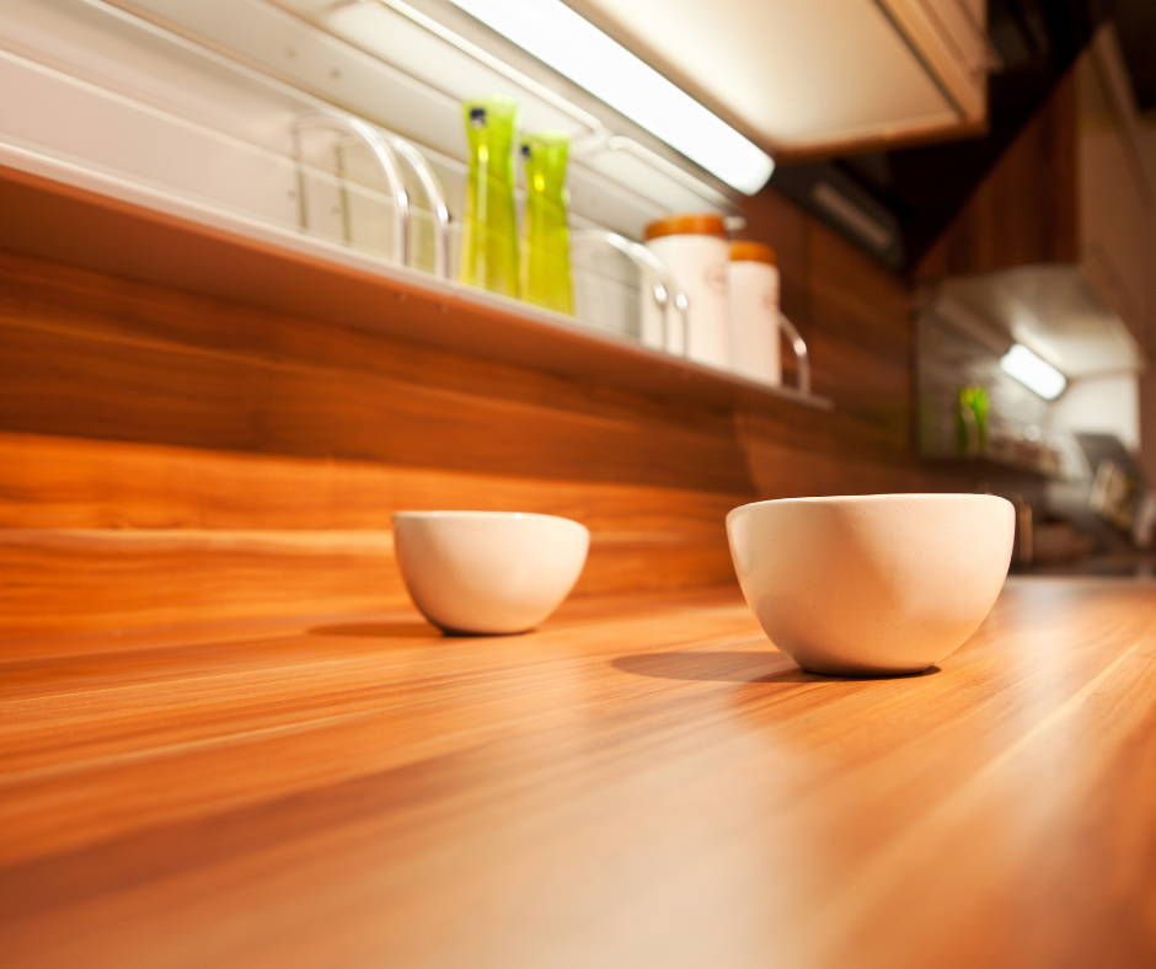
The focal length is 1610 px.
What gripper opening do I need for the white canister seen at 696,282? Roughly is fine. 0.1 meters wide.
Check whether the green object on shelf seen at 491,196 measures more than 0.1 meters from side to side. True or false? False.
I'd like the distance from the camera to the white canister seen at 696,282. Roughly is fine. Roughly 2.1 meters.
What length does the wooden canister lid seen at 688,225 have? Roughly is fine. About 0.1 meters.
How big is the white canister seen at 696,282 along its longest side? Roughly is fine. It's about 0.2 meters long.
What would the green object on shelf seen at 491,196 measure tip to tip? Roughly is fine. It comes to about 0.2 meters.
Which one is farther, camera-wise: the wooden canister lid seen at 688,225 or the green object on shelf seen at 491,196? The wooden canister lid is further away.
